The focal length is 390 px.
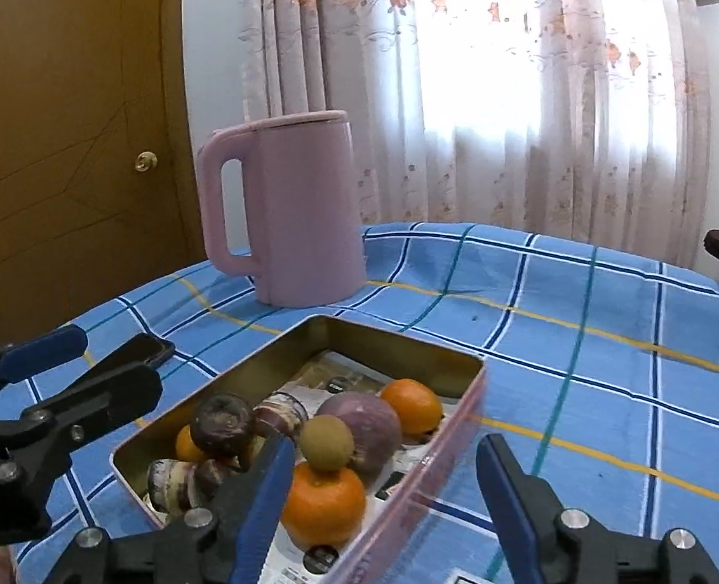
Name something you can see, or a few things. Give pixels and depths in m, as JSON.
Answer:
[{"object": "large purple round fruit", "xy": [368, 427], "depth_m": 0.195}, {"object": "pink kettle", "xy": [286, 207], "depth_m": 0.405}, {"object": "black phone", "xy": [140, 351], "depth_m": 0.360}, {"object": "pink rectangular tin", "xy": [416, 500], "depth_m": 0.167}]

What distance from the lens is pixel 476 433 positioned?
0.233m

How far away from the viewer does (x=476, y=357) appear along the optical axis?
23.7cm

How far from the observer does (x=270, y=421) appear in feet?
0.722

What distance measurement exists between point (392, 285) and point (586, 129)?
1.269 metres

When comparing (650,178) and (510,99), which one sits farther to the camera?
(650,178)

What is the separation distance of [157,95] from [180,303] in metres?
0.776

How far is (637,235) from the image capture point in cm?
157.1

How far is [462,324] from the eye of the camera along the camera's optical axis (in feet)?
1.214

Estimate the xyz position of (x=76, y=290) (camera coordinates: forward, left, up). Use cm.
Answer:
(88.4, 79.3, 3.2)

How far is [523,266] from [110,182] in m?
1.016

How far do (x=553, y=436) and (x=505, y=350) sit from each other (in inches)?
4.30

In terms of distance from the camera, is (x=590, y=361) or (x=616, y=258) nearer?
(x=590, y=361)

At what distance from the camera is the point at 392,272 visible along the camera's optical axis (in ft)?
1.591

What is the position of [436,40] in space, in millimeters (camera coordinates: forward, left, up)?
(974, -213, 759)

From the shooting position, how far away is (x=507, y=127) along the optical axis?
1.145 metres

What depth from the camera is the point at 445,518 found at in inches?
7.01

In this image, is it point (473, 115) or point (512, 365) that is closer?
point (512, 365)
